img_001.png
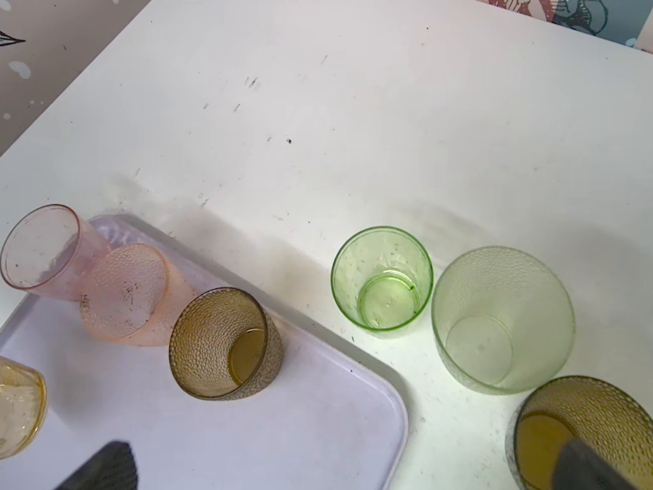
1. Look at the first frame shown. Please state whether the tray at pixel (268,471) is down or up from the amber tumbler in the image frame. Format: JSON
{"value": "down"}
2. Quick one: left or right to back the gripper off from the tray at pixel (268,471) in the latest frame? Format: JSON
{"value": "right"}
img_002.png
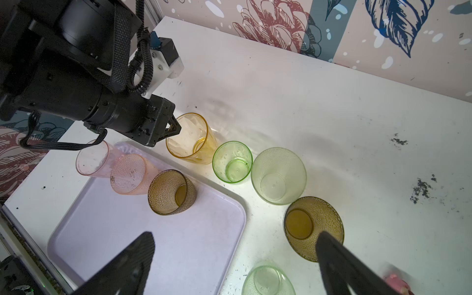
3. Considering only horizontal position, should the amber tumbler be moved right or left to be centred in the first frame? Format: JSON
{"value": "right"}
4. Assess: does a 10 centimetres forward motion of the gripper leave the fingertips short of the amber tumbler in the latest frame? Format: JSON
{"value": true}
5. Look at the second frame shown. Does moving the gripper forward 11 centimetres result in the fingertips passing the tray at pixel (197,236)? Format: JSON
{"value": false}
